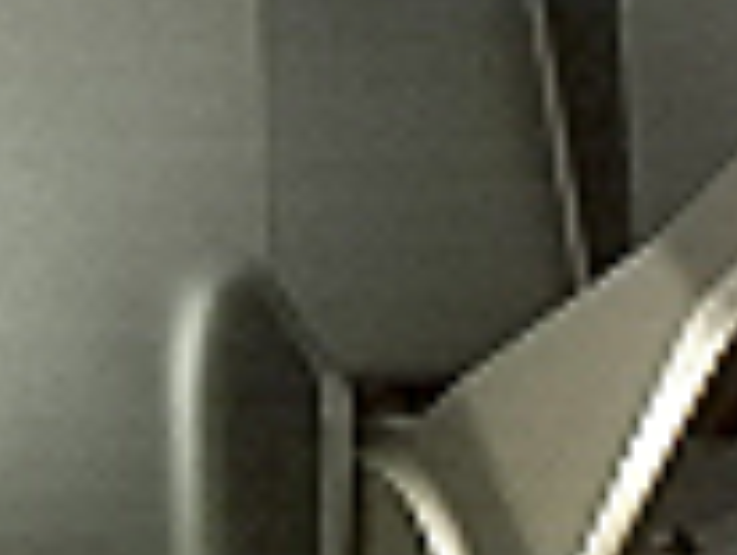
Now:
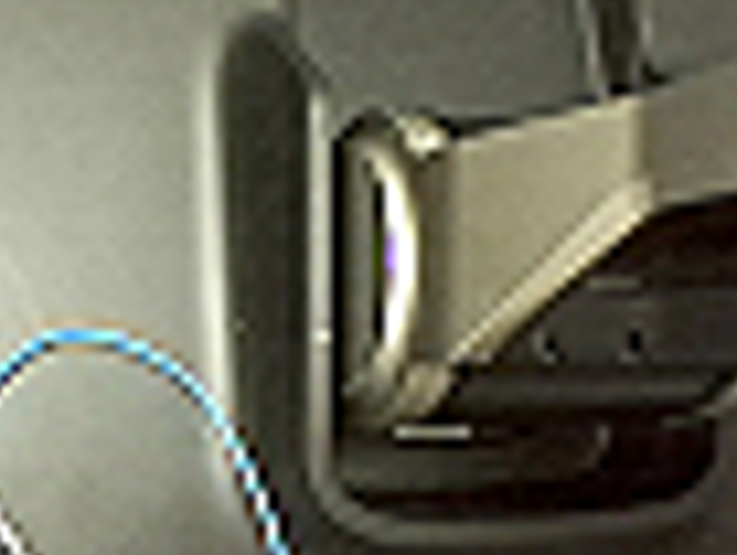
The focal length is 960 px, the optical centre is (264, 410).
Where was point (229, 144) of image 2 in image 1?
[214, 445]
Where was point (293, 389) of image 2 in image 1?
out of view
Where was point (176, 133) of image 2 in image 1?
[147, 430]
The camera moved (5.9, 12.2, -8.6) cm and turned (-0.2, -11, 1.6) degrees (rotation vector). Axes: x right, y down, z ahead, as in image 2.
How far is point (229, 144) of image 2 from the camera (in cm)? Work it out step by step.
In image 1: (214, 445)
Lens distortion: small
Corrected for the turn = (214, 445) rotated by (0.2, 11, -1.6) degrees = (400, 441)
Shift in y = 441 - 144 = 297 px
Pixels from centre = 441 - 410 = 31 px
Depth = (focal length * move down - pixels from centre * move ahead) / shift = (960 * 12.2 - 31 * (-8.6)) / 297 = (11712 - (-266.6)) / 297 = 11978.6 / 297 = 40.3 cm
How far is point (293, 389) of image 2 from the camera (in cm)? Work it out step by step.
In image 1: out of view, so can't triangulate
Depth: about 38.7 cm
